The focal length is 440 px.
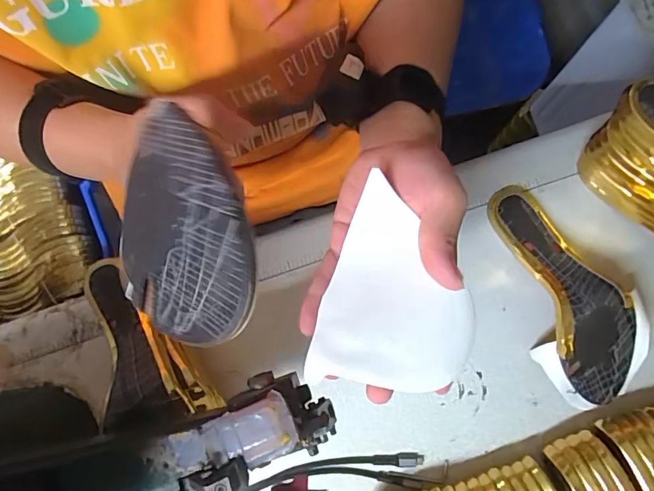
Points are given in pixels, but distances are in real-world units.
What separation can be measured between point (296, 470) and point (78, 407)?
0.791 ft

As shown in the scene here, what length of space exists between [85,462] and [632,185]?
21.07 inches

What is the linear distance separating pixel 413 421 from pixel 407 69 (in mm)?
340

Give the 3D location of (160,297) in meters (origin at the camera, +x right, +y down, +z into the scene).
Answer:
(-0.065, 0.020, 0.170)

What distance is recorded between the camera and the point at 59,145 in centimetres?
32.0

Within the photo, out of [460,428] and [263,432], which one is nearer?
[263,432]

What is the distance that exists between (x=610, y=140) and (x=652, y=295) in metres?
0.179

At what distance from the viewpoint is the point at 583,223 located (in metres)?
0.478

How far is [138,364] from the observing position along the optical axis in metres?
0.384

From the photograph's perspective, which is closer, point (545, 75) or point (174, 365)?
point (174, 365)

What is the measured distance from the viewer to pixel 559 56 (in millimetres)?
1143

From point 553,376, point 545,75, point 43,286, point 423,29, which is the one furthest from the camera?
point 545,75

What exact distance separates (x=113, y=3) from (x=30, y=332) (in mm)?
370

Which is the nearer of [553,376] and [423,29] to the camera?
[423,29]

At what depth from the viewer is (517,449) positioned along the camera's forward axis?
0.457 meters

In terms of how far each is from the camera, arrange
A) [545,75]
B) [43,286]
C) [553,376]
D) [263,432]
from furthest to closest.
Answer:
[545,75] → [43,286] → [553,376] → [263,432]

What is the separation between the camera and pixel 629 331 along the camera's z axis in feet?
1.413

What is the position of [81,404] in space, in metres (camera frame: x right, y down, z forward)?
(-0.264, 0.171, 0.472)

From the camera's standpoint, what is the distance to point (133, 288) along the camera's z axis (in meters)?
0.189

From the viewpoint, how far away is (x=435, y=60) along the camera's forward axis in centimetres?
37.3

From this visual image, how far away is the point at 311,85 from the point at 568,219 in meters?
0.311

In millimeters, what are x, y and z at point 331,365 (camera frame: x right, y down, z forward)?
(3, 73, 267)

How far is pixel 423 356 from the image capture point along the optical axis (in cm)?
26.9
